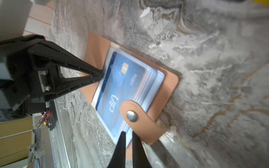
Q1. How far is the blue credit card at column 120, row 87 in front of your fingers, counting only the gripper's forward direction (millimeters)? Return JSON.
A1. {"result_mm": 36}

